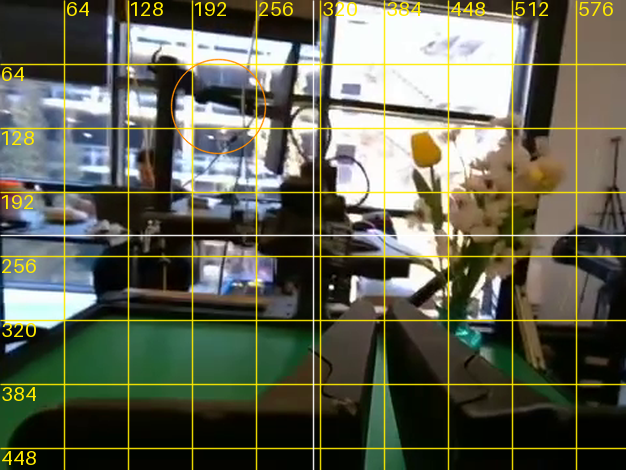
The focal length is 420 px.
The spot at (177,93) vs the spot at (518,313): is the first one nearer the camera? nope
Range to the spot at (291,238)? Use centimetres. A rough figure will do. 60
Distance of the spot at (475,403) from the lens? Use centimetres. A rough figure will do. 6
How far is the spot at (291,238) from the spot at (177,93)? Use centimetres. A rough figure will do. 73
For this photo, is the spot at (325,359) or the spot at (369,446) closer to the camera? spot at (325,359)
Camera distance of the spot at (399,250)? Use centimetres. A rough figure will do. 137
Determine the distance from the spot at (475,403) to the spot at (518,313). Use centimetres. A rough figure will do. 77
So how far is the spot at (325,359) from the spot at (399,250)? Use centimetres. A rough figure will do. 133
